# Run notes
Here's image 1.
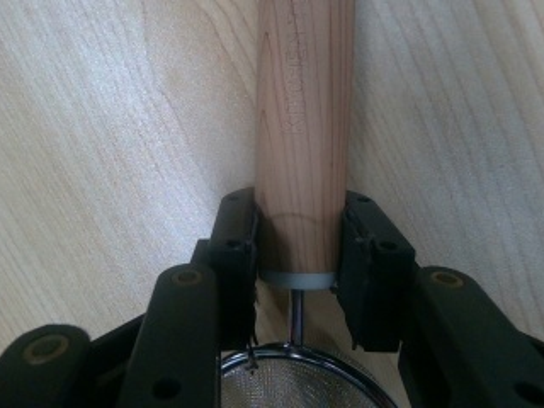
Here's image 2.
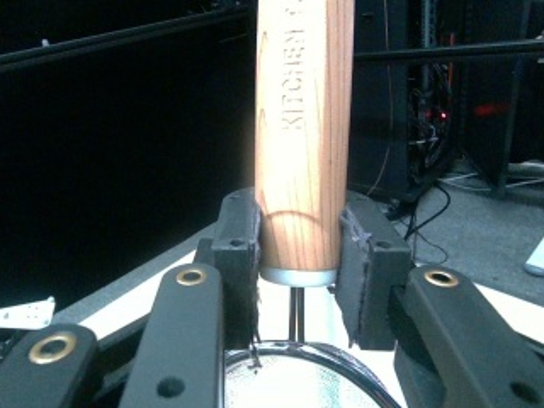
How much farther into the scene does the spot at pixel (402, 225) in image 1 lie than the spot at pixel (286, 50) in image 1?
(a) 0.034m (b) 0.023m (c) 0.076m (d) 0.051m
(a) 0.034m
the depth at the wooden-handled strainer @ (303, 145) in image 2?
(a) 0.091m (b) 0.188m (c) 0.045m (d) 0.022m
(a) 0.091m
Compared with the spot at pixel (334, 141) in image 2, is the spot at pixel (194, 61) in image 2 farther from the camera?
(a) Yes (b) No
(a) Yes
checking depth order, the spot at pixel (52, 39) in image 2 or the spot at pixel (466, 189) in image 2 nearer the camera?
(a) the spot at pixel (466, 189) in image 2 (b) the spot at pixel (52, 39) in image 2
(b) the spot at pixel (52, 39) in image 2
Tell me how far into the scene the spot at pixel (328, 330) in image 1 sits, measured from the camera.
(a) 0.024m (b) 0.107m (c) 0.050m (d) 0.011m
(b) 0.107m
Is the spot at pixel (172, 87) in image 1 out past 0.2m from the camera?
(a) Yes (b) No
(b) No
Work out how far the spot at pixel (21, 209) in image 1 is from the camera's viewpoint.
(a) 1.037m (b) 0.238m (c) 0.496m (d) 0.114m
(d) 0.114m
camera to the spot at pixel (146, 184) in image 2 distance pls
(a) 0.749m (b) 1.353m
(b) 1.353m
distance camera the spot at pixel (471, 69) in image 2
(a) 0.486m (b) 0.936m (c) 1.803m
(c) 1.803m
